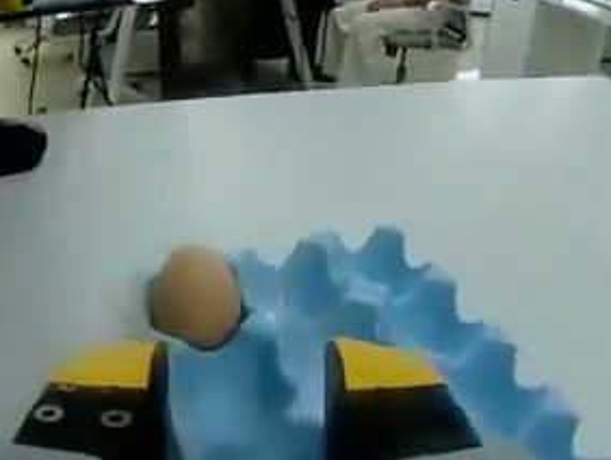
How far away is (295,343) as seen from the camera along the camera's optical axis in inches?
7.37

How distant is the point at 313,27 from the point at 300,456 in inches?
81.99

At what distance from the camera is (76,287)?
229 millimetres

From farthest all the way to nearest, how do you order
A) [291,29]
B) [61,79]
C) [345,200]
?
[61,79] > [291,29] > [345,200]

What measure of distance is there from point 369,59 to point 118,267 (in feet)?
5.951

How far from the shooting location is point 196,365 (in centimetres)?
17.6

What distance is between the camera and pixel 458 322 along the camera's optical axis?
0.209 metres

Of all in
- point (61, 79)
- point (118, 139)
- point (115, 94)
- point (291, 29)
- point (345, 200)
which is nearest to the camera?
point (345, 200)

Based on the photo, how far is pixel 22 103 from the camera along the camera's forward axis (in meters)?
1.971

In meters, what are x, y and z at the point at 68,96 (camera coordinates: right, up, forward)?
(-1.234, 0.658, 2.064)

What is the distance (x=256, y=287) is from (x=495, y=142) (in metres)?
0.339

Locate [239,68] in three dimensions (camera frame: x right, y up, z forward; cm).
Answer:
(-31.2, 77.0, 206.5)

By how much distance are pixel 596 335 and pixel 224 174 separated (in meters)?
0.288

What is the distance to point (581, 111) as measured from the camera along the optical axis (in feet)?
1.859

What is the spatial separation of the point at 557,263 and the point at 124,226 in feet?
0.975

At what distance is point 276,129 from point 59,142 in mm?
198

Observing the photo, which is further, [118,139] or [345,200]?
[118,139]

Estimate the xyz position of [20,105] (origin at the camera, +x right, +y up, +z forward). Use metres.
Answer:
(-1.467, 0.587, 1.951)

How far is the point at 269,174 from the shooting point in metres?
0.349

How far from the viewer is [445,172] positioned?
0.380 metres

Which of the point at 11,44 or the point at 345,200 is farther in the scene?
the point at 11,44

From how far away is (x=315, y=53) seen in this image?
6.812 feet
